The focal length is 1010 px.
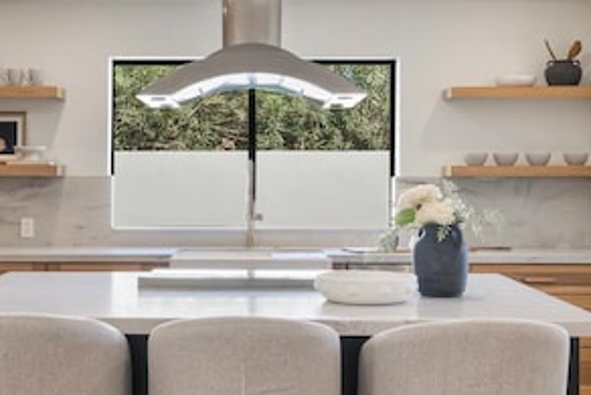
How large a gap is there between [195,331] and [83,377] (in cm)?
35

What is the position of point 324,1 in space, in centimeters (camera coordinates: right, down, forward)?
(18, -120, 616)

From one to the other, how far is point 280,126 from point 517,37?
156 cm

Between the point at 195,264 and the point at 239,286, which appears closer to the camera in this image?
the point at 239,286

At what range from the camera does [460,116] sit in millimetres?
6304

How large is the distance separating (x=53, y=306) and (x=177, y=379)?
0.66m

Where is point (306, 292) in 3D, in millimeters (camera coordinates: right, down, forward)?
(39, 347, 3710)

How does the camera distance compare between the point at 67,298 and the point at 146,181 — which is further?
the point at 146,181

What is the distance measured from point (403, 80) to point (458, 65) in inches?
13.6

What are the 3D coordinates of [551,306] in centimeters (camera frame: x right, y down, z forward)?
(85, 36, 342)

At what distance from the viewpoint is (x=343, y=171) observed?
6359 mm

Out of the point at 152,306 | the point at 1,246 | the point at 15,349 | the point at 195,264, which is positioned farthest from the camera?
the point at 1,246

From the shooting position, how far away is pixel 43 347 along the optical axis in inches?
108

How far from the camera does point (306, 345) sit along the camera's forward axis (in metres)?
2.77

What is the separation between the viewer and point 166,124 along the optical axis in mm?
6350

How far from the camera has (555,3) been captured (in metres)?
6.25

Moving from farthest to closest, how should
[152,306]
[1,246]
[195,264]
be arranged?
[1,246], [195,264], [152,306]

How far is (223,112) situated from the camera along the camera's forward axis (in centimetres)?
636

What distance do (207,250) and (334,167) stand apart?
965 millimetres

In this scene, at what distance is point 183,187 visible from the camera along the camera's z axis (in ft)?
20.7

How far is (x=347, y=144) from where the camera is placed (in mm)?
6400

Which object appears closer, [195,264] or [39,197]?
[195,264]

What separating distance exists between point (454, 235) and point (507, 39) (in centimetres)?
296
